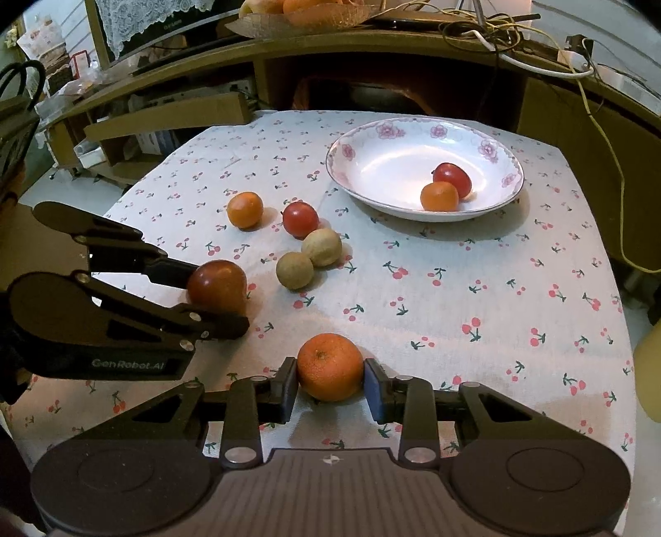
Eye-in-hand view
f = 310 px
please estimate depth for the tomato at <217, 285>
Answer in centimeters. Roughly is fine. It's about 18 centimeters away.
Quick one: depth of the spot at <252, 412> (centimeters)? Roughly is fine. Depth: 7 centimeters.
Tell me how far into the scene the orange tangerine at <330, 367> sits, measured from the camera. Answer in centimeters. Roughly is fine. Maybe 13 centimeters.
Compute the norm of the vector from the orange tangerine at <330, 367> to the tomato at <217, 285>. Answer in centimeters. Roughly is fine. About 9 centimeters apart.
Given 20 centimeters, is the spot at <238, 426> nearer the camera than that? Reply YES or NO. YES
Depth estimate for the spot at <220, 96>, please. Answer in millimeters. It's roughly 411 millimeters from the lens.
